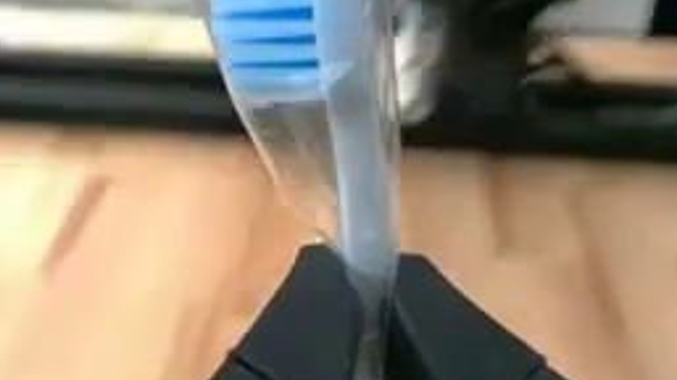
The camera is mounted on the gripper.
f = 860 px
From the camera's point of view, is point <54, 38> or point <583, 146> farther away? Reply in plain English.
Point <54, 38> is further.
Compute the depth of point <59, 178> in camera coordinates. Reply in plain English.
It's 467mm away.
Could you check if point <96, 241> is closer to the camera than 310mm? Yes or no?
No.
